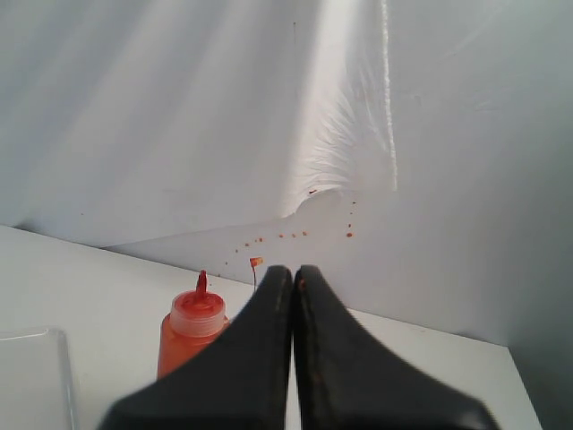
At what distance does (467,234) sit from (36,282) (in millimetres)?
716

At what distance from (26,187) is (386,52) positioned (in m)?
0.734

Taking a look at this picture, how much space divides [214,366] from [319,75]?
0.644 metres

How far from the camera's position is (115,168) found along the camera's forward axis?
83.0 cm

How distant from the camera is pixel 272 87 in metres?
0.700

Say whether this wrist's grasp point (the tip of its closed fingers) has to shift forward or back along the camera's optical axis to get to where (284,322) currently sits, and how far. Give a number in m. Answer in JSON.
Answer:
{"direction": "back", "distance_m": 0.032}

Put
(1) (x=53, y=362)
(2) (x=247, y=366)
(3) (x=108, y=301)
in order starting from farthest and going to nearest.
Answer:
1. (3) (x=108, y=301)
2. (1) (x=53, y=362)
3. (2) (x=247, y=366)

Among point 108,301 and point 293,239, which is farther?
point 293,239

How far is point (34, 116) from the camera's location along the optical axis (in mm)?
839

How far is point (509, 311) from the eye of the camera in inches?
29.45

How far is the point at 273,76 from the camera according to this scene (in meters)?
0.696

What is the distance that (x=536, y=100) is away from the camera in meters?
0.642

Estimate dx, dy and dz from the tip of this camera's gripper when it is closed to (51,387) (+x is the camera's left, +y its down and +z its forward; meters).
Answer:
(0.282, 0.194, 0.414)

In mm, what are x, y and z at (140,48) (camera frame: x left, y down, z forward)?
(246, -250, 749)

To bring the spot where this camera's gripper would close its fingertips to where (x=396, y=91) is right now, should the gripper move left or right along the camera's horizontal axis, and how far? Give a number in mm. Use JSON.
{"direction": "right", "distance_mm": 168}

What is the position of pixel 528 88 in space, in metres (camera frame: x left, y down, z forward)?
(-0.349, -0.157, 0.640)

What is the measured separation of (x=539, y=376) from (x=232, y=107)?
2.286 ft

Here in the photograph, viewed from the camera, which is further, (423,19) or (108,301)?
(108,301)

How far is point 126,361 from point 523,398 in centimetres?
56.8

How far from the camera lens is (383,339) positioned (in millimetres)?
736

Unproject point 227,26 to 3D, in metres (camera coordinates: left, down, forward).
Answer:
(0.091, -0.269, 0.700)

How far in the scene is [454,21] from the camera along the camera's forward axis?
2.082 feet

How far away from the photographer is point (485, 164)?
0.686m

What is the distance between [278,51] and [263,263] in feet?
1.242

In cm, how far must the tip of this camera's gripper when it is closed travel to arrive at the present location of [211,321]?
33.5

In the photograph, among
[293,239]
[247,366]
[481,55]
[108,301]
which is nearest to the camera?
[247,366]
